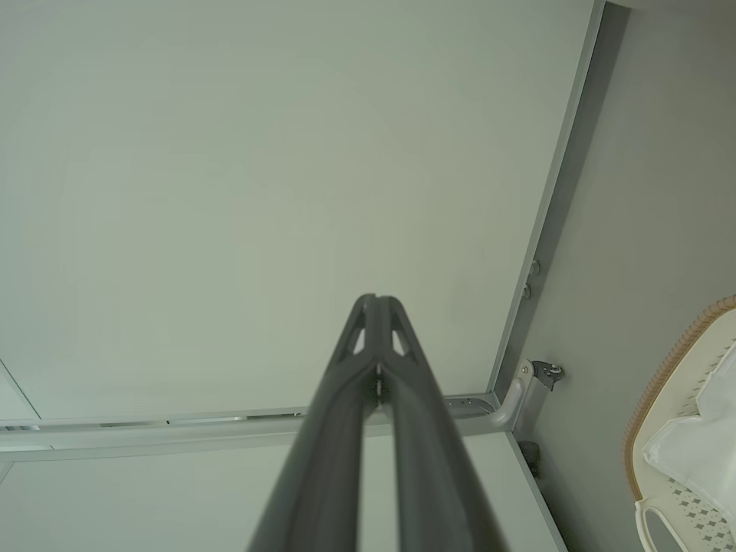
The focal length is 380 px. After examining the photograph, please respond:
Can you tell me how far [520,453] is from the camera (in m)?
0.853

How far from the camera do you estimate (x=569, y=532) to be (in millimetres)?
795

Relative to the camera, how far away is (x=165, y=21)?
528 millimetres

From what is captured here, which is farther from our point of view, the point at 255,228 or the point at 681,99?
the point at 255,228

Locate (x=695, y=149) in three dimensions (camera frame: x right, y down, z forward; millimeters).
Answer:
(442, -171, 494)

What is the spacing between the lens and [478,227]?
0.752m

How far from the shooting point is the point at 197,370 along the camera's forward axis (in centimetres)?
86.7

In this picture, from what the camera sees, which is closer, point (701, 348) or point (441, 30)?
point (701, 348)

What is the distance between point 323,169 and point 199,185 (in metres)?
0.217

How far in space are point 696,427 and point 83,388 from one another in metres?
1.134

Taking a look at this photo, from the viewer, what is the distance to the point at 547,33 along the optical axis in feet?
1.902

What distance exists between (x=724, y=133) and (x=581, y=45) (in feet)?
0.844

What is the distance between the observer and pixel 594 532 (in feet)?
2.342

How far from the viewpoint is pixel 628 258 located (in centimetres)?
61.8

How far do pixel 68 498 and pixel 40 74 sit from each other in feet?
2.490

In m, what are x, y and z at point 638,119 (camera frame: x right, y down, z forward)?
(0.428, -0.248, 0.585)

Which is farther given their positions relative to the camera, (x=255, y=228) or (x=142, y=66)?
(x=255, y=228)

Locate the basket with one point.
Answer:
(672, 360)
